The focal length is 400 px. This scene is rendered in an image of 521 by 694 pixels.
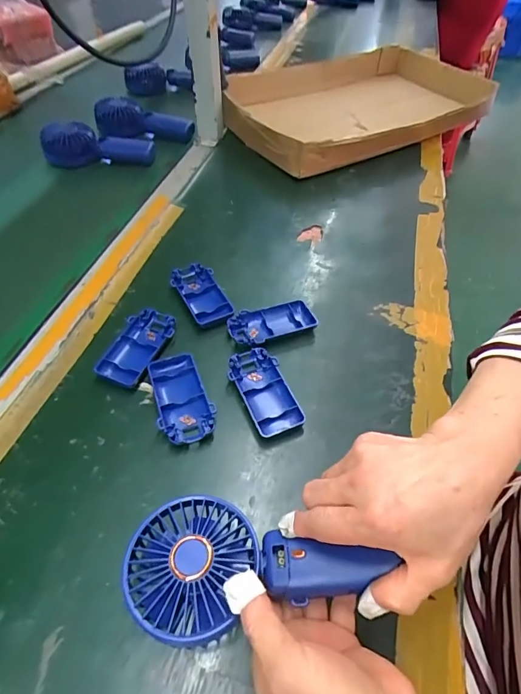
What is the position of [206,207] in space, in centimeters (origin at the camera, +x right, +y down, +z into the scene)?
(-7.8, -20.3, 58.7)

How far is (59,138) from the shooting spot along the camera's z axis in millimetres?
678

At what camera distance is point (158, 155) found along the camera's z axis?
0.715 meters

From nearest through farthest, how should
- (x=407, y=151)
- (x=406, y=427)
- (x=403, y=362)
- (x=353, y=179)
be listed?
(x=406, y=427), (x=403, y=362), (x=353, y=179), (x=407, y=151)

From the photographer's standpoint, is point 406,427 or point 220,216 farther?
point 220,216

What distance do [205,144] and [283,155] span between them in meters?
0.185

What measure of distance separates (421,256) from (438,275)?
4.1 centimetres

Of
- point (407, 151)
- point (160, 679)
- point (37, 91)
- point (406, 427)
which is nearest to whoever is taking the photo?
point (160, 679)

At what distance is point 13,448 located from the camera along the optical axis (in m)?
0.348

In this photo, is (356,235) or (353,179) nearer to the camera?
(356,235)

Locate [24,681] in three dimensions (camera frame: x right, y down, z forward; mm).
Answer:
(-148, 210, 253)

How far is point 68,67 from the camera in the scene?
918 mm

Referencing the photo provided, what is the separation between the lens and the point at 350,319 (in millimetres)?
462

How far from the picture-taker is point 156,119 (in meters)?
0.782

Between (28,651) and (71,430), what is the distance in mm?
160

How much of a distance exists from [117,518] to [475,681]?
29.1 centimetres

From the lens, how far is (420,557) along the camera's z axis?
0.223 metres

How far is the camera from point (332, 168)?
0.694m

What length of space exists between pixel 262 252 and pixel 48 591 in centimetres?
42.0

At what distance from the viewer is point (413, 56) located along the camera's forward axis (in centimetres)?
106.9

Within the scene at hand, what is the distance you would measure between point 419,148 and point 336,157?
22.8 centimetres

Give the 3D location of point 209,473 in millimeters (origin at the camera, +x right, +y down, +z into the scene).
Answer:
(-44, 108, 343)

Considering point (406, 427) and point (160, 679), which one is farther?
point (406, 427)
